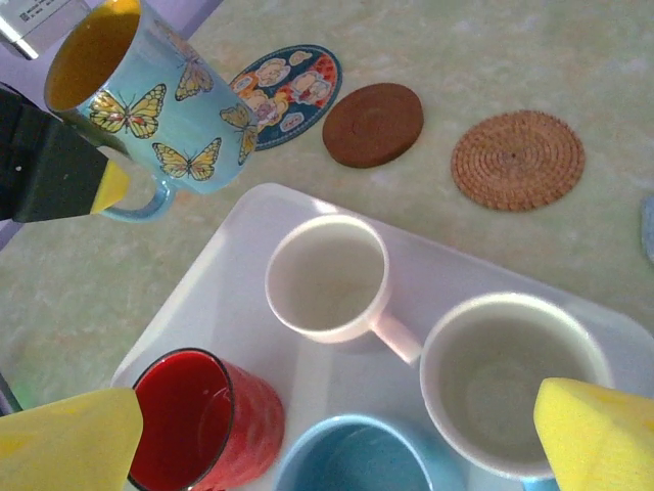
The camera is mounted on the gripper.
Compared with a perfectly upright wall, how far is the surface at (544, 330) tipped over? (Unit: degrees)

10

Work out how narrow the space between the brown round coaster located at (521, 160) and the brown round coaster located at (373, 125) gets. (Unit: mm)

42

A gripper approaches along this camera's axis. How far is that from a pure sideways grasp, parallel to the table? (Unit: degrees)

55

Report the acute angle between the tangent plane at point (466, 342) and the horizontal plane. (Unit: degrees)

86

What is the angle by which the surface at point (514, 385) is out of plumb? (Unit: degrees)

85

